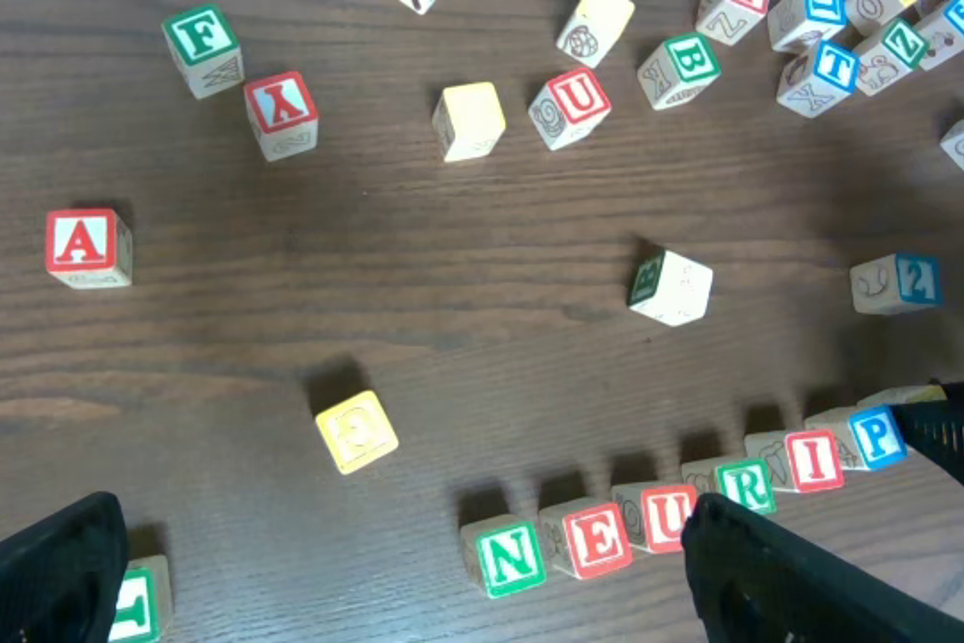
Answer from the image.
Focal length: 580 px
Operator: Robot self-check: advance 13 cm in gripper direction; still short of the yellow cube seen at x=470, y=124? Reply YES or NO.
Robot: YES.
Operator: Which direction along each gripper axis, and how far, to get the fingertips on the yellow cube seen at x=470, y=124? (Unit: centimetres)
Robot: right 3.8, up 3.0 and forward 25.7
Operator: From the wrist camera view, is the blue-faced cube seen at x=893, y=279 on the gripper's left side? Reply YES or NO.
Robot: NO.
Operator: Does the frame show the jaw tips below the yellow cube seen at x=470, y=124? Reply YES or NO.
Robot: YES.
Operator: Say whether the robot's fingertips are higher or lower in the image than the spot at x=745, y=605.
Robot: Higher.
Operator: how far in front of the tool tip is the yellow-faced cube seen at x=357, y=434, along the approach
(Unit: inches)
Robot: 5.9
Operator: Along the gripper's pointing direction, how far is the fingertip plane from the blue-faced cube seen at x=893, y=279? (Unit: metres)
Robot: 0.249
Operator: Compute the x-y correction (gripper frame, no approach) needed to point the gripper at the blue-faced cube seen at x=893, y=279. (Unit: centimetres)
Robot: right 29.4 and down 5.6
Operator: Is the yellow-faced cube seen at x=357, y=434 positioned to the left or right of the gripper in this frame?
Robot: left
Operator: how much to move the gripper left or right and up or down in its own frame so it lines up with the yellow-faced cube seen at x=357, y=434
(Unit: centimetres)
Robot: left 1.9 and down 9.4
